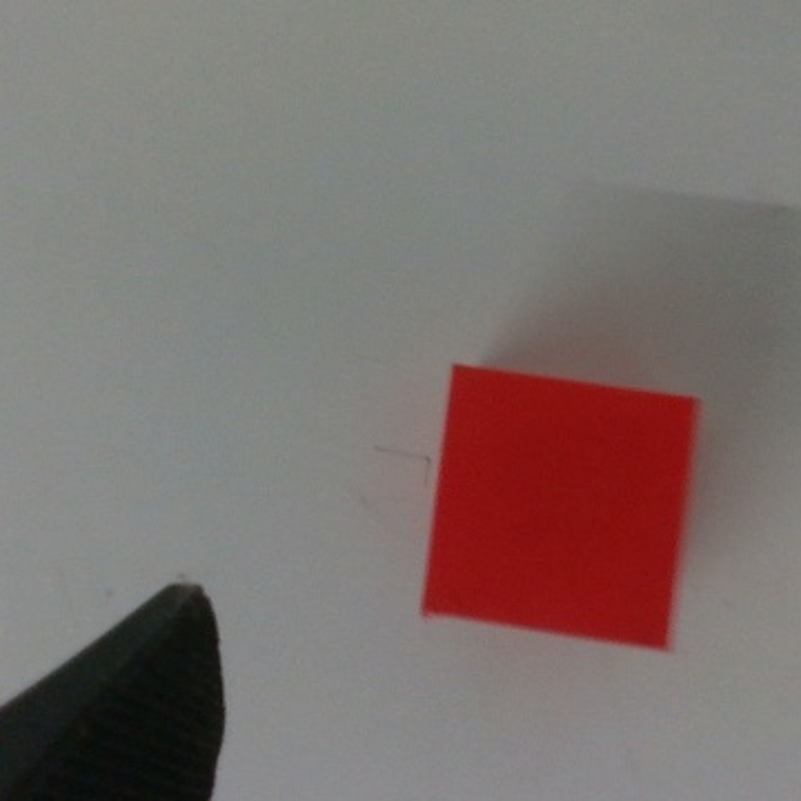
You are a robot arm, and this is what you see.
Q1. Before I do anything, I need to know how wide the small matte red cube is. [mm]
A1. 50

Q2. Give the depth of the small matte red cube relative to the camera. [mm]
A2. 204

